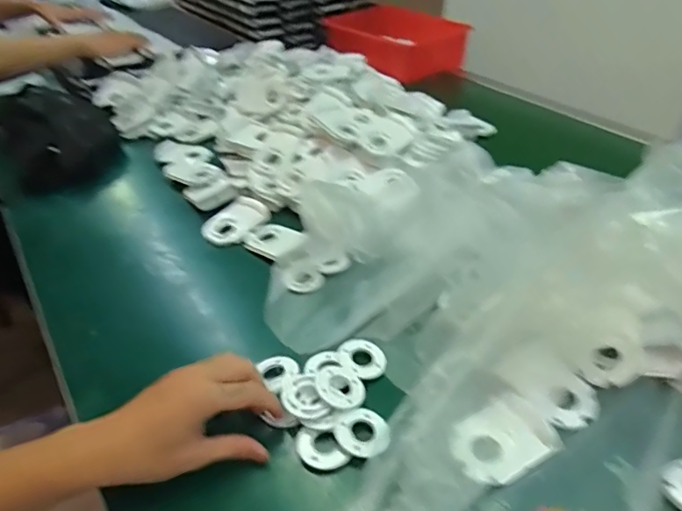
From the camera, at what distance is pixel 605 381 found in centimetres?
44.4

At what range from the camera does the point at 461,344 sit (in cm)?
42.5

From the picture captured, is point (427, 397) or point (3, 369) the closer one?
point (427, 397)

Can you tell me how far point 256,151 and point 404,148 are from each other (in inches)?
8.73

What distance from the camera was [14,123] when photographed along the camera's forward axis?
0.832 metres

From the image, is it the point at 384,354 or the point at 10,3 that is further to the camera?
the point at 10,3

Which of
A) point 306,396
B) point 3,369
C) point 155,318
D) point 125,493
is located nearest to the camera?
point 125,493

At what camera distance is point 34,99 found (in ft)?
2.715

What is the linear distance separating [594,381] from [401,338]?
0.178 m

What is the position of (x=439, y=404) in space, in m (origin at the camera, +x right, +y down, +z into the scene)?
(0.080, 0.122, 0.406)

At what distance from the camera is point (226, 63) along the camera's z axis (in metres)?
1.051

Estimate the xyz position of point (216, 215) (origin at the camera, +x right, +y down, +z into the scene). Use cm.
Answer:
(-16.7, -5.4, 67.6)

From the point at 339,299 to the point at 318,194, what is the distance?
4.56 inches

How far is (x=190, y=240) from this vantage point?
0.642m

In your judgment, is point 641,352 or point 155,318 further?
point 155,318

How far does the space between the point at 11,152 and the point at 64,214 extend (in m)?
0.181

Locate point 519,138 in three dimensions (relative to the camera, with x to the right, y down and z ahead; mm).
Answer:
(445, -291, 1249)

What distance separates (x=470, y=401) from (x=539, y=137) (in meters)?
0.999

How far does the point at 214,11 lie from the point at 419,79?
0.595 metres

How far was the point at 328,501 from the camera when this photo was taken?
372 millimetres

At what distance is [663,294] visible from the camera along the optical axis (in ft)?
1.505

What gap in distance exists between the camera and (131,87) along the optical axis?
0.973 meters

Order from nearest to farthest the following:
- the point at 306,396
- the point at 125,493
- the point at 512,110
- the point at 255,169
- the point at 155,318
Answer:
1. the point at 125,493
2. the point at 306,396
3. the point at 155,318
4. the point at 255,169
5. the point at 512,110
